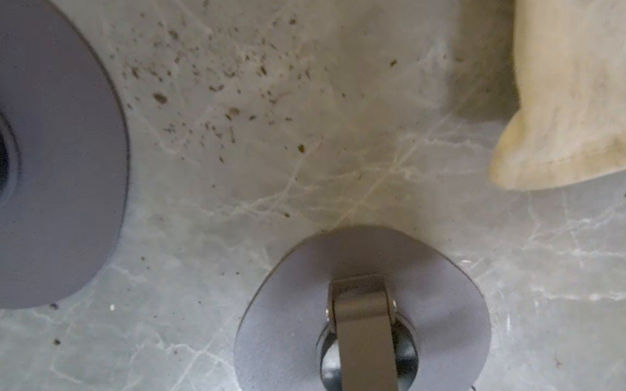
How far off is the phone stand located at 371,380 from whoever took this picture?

Approx. 8.9 centimetres

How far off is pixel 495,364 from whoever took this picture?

Approx. 12.2 centimetres

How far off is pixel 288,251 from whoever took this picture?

Approx. 11.6 centimetres

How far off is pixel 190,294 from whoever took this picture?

Approx. 12.1 centimetres

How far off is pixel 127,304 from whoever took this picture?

Approx. 12.3 centimetres

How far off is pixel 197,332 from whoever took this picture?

Approx. 12.4 centimetres

